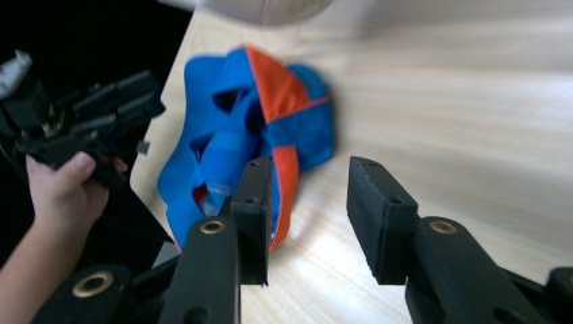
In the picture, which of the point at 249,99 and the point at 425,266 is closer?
the point at 425,266

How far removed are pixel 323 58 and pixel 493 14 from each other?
120 millimetres

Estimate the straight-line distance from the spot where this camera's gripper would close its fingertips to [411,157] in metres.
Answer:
0.091

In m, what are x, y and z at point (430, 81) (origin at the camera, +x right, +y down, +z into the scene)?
(0.088, -0.049, 0.178)

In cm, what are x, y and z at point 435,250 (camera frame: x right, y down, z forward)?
(3.2, 1.9, 6.2)

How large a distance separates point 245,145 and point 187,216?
8.8cm

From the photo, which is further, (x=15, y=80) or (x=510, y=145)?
(x=15, y=80)

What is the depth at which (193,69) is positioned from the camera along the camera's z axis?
0.322 m

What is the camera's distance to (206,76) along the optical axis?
1.022 ft

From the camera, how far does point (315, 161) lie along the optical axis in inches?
8.22

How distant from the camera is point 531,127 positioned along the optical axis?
0.138 metres

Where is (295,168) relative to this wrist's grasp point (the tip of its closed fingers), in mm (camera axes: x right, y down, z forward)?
(-3, -2, 87)

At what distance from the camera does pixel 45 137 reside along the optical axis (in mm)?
277

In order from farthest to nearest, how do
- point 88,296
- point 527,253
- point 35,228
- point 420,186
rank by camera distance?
point 35,228
point 420,186
point 527,253
point 88,296

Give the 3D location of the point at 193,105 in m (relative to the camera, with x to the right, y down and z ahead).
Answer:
(-0.114, -0.069, 0.362)

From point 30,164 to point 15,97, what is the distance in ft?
0.210

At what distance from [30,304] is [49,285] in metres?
0.023

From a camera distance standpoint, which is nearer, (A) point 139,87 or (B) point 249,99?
(B) point 249,99

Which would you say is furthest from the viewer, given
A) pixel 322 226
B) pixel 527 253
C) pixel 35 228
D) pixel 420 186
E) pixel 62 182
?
pixel 35 228

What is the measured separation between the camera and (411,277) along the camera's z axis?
0.074 meters

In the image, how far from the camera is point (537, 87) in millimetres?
141

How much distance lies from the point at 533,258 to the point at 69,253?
418 mm

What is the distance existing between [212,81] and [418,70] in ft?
0.669

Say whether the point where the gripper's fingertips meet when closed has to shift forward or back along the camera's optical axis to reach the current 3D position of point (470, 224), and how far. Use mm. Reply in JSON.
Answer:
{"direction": "forward", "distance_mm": 32}

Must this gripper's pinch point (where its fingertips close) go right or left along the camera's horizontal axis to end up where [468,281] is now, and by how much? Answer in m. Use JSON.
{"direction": "right", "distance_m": 0.024}

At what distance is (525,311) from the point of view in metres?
0.047

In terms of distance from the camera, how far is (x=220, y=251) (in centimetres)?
6.2
